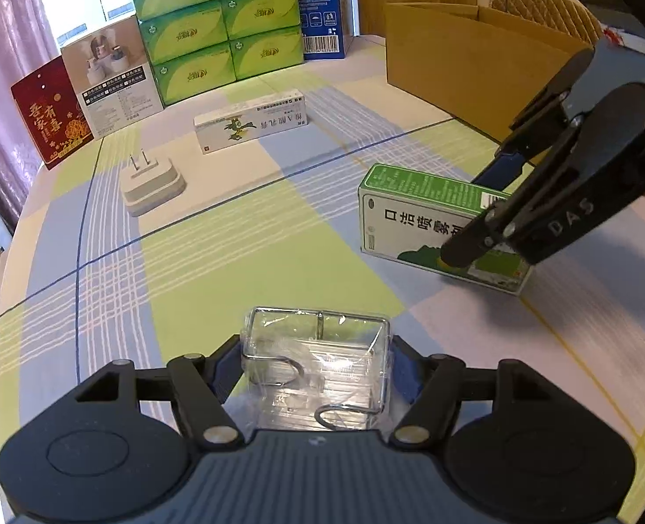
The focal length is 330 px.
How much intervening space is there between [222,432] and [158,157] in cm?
30.8

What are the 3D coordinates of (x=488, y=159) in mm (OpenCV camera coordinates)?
(171, -105, 294)

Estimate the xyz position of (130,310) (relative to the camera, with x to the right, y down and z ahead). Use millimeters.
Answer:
(-141, 36, 209)

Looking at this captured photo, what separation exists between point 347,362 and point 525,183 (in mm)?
113

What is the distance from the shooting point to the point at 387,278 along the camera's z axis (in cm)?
21.0

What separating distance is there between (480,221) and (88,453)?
0.17 meters

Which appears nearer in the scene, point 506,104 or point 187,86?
point 506,104

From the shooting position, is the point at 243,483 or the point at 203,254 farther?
the point at 203,254

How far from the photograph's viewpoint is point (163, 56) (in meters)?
0.40

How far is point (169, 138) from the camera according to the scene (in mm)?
379

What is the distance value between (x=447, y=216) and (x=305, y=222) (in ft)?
0.38

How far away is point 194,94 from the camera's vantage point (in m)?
0.47

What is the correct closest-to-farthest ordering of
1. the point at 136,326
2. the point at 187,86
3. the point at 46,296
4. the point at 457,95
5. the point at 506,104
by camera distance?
the point at 136,326, the point at 46,296, the point at 506,104, the point at 457,95, the point at 187,86

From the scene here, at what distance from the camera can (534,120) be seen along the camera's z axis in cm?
14.5

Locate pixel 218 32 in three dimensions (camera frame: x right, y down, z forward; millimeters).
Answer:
(-166, -371, 413)

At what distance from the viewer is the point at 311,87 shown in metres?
0.44

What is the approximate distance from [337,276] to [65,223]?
1.039 feet

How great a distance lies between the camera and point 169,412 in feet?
0.51

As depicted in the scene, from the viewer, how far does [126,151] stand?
37.6cm

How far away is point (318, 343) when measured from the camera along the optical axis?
0.496ft

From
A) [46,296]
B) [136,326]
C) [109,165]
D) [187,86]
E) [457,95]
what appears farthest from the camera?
[187,86]

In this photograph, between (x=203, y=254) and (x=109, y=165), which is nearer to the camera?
(x=203, y=254)

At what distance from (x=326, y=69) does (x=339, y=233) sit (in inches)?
15.82
